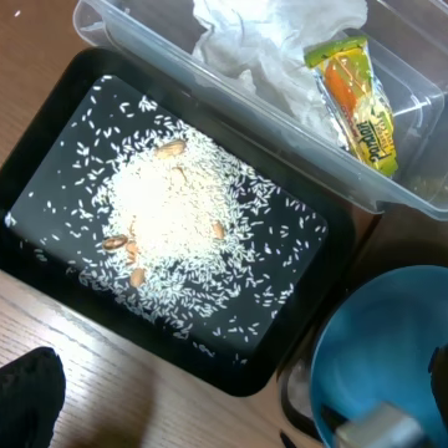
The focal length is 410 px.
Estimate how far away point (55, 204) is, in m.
0.340
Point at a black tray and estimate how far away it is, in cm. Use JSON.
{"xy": [5, 249], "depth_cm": 33.2}
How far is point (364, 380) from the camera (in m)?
0.401
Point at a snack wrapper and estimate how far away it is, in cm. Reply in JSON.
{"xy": [339, 62], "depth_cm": 32.9}
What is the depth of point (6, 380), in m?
0.075
